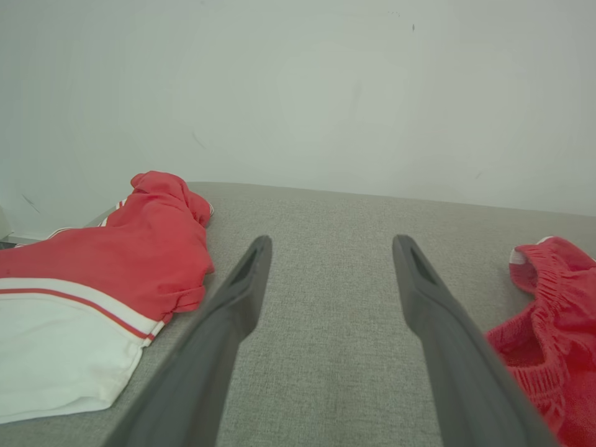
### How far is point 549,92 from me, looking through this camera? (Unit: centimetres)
~48.4 centimetres

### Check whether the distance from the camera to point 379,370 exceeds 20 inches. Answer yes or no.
no

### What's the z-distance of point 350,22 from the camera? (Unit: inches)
~19.7 inches

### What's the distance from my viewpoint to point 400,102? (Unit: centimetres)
~53.7 centimetres

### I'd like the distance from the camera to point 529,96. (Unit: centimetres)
~49.3 centimetres

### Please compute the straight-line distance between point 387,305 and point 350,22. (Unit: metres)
~0.481 metres

